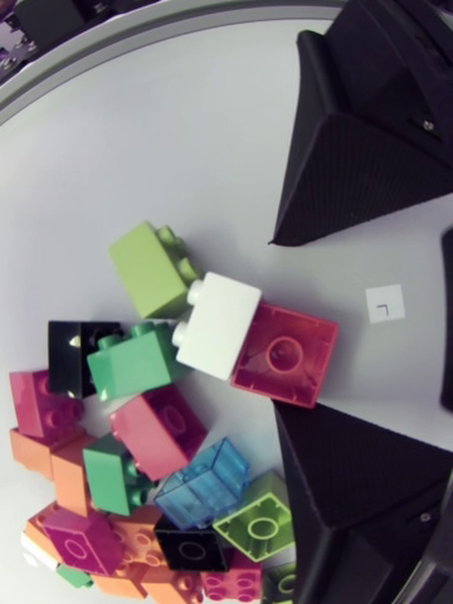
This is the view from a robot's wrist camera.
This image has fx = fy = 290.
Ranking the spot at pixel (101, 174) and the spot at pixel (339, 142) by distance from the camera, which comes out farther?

the spot at pixel (101, 174)

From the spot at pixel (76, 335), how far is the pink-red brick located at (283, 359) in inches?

3.1 inches

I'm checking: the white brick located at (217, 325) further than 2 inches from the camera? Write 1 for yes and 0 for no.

1

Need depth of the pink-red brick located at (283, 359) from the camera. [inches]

3.9 inches

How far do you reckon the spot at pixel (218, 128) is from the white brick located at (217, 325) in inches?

4.2 inches

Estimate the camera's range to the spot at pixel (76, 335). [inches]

3.9 inches

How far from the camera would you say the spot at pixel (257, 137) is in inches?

5.0 inches

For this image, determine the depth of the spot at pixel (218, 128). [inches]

5.2 inches

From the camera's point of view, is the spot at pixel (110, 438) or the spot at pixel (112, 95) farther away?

the spot at pixel (112, 95)

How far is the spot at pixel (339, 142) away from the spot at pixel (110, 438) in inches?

5.4 inches

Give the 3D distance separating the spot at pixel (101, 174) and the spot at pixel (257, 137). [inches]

3.5 inches

